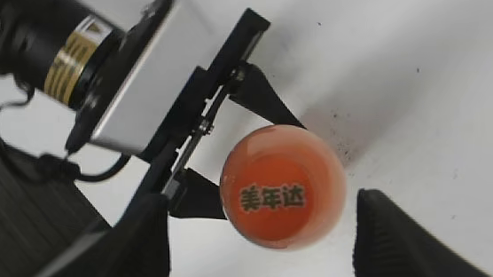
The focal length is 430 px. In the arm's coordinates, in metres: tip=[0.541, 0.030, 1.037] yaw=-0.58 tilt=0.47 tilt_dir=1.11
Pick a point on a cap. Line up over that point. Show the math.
Cap: pixel (283, 187)
Spot straight below the gripper: (267, 212)
Error right in the image ≈ 0.005 m
Error up in the image ≈ 0.008 m
Image right, in the arm's axes = (cos(yaw), sin(yaw)) = (cos(-0.58), sin(-0.58)) = (0.836, -0.548)
Image up, in the arm's axes = (-sin(yaw), cos(yaw)) = (0.548, 0.836)
Move = error right × image right + error up × image up = 0.005 × (0.836, -0.548) + 0.008 × (0.548, 0.836) = (0.009, 0.004) m
Target = tip + move = (0.541, 0.030) + (0.009, 0.004) = (0.550, 0.034) m
Length of the move = √(0.009² + 0.004²) = 0.010 m
Lined up to begin with (within 0.02 m)? 0.010 < 0.02, so yes
